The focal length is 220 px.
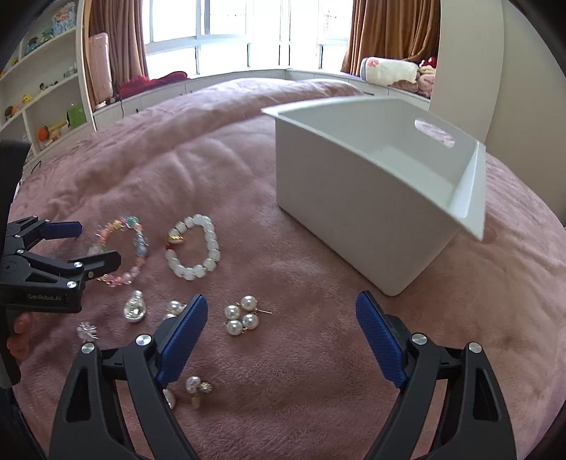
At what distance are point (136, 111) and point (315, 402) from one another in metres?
1.660

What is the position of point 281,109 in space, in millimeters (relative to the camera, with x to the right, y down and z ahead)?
(-2, -107, 164)

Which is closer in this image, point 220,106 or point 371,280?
point 371,280

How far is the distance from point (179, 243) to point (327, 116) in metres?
0.195

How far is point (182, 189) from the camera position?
0.228m

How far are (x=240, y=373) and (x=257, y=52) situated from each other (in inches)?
115.82

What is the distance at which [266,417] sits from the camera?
0.342ft

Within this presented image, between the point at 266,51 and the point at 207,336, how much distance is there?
9.915 ft

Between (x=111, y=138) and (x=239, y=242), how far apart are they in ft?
2.227

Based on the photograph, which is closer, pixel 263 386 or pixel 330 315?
pixel 263 386

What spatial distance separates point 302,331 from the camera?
144 mm

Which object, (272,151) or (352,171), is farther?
(272,151)

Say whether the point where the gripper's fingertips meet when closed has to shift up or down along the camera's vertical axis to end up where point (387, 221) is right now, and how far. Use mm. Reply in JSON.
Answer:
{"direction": "up", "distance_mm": 45}

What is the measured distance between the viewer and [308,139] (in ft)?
0.466

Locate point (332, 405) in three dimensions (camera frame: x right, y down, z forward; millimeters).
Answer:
(32, 111, 107)

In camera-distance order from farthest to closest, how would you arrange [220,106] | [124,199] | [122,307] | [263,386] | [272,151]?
[220,106]
[272,151]
[124,199]
[122,307]
[263,386]

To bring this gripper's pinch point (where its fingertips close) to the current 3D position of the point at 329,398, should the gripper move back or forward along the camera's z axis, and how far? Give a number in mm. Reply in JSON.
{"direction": "back", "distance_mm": 18}

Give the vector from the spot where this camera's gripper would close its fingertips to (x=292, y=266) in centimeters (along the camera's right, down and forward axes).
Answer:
(0.6, -1.1, 4.9)

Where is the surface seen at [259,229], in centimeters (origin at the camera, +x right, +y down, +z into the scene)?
(-2.2, -0.6, 20.2)

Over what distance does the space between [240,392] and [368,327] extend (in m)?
0.095

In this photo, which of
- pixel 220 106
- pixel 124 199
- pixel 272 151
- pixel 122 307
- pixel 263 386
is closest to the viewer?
pixel 263 386

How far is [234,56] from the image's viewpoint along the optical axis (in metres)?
1.807

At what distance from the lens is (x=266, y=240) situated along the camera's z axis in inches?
7.66

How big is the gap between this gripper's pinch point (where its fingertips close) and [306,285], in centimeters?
4.2

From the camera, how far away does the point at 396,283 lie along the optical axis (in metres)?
0.148

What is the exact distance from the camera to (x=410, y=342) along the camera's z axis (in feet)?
0.216

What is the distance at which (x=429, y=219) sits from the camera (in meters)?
0.100
